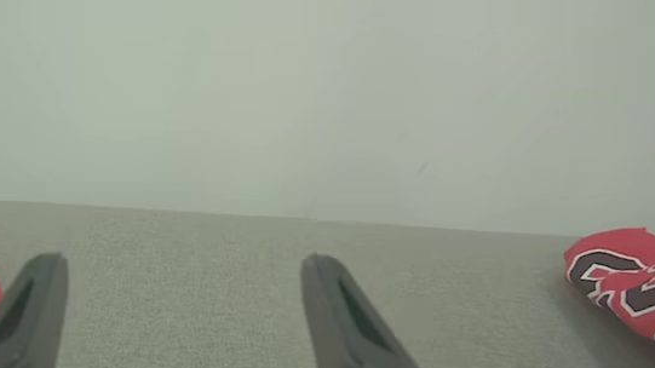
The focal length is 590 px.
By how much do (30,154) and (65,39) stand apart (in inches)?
5.40

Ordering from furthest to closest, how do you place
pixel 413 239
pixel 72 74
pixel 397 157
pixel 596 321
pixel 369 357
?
pixel 397 157
pixel 72 74
pixel 413 239
pixel 596 321
pixel 369 357

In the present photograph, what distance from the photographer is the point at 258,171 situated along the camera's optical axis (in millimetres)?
695

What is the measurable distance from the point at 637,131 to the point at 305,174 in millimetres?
380

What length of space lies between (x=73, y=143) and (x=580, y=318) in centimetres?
51.3

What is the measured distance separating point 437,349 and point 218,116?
1.306ft

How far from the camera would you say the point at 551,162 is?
0.773 metres

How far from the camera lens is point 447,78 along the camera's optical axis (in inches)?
27.98

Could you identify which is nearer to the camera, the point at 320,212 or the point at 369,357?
the point at 369,357

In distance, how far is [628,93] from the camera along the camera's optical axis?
2.510 ft

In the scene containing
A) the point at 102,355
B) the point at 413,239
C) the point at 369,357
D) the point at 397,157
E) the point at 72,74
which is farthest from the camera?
the point at 397,157

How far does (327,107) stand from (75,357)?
0.459 m

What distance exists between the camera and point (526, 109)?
743 millimetres

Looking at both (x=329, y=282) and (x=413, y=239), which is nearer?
(x=329, y=282)

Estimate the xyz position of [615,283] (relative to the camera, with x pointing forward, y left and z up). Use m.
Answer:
(0.401, -0.169, -0.062)

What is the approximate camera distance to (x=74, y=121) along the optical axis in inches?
24.64

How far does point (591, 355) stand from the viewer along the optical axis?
1.255 ft

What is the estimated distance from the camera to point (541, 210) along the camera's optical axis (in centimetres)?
79.1

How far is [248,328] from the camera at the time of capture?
34.0 cm

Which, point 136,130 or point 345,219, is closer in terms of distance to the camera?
point 136,130

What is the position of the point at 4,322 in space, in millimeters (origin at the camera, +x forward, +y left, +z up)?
(79, 48, -21)

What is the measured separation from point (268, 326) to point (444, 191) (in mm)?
448

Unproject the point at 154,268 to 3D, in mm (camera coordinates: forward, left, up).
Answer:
(389, 117, -57)
